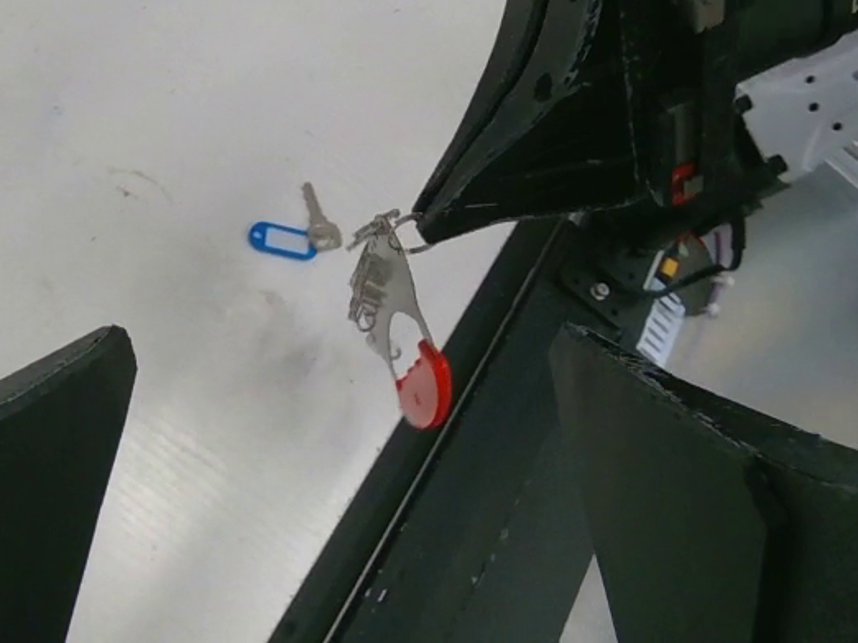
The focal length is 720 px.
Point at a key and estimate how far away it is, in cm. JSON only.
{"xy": [326, 239], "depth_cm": 49.8}
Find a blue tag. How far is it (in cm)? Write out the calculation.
Position in the image: (283, 240)
Edge pixels: (248, 233), (315, 248)
Size in pixels = sqrt((315 - 248)^2 + (248 - 233)^2) = 69 px
Physical size ≈ 4.7 cm
Depth = focal length * physical size / size in pixels = 720 * 4.7 / 69 = 49.0 cm
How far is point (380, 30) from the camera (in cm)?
58.8
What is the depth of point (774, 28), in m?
0.20
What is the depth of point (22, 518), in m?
0.10
